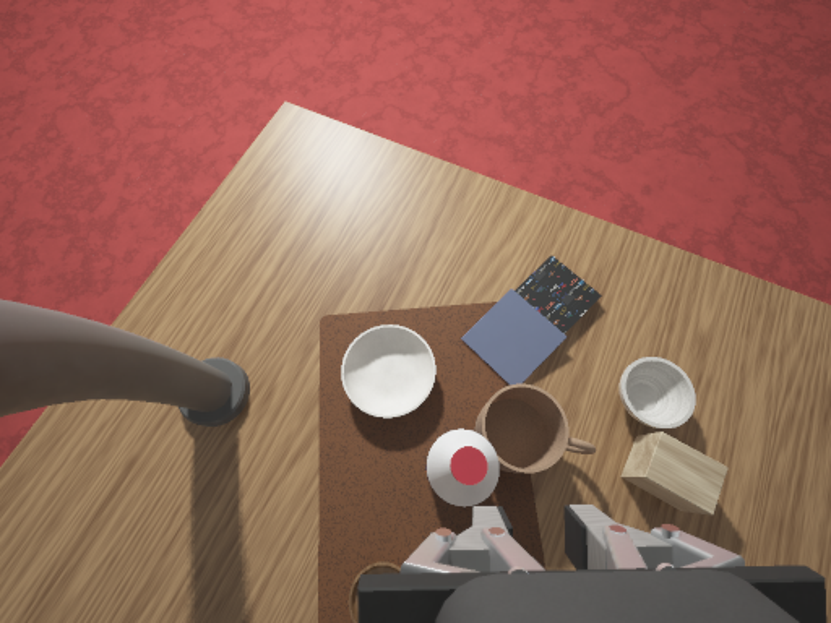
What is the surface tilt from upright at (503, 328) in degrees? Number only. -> 80
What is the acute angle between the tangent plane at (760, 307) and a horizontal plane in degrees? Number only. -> 0
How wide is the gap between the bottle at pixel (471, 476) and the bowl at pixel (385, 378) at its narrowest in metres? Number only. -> 0.050
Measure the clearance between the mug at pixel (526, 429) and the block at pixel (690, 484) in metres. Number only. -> 0.052
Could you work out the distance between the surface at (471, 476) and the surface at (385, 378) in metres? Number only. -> 0.251
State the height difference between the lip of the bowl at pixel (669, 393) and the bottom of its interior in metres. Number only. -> 0.039
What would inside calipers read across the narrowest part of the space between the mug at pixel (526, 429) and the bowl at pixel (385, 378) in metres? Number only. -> 0.067
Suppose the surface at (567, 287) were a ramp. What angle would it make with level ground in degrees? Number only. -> 0
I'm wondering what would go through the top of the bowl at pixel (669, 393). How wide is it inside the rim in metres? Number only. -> 0.079
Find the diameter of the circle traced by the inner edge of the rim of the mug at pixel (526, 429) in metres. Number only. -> 0.089
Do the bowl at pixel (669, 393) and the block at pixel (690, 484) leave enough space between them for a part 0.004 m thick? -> Yes.
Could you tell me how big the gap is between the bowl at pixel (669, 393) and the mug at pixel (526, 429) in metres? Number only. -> 0.068
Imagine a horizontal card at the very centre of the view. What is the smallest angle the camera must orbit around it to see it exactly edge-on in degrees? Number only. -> 69
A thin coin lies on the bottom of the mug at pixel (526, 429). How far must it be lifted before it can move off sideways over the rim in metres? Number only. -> 0.076
